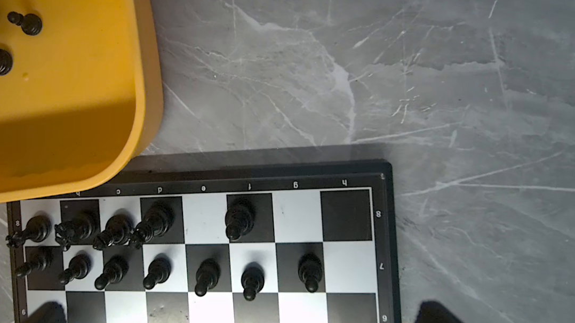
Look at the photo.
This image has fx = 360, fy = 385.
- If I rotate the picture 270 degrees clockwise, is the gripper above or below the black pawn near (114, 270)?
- above
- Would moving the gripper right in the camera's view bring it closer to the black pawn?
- no
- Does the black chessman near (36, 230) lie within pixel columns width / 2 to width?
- no
